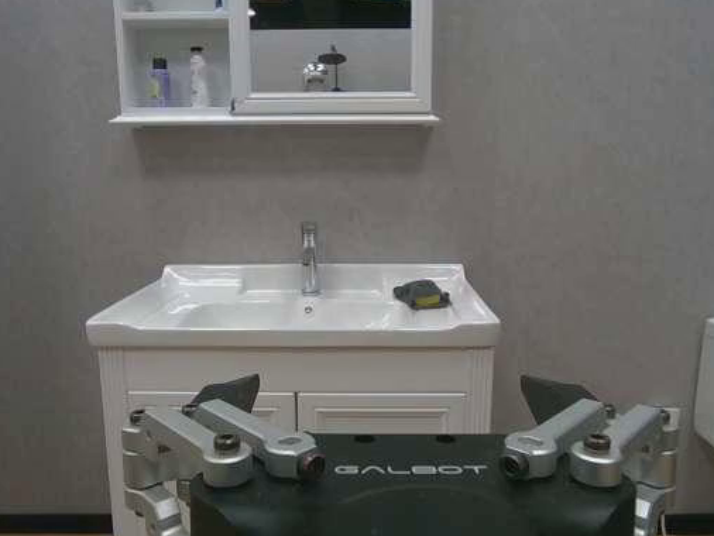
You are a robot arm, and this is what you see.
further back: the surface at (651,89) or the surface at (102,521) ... the surface at (102,521)
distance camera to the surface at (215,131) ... 1.4 meters
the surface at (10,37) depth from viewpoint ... 1.4 meters
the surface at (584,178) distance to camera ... 1.5 meters
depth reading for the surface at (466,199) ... 1.5 meters
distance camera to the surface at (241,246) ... 1.5 meters
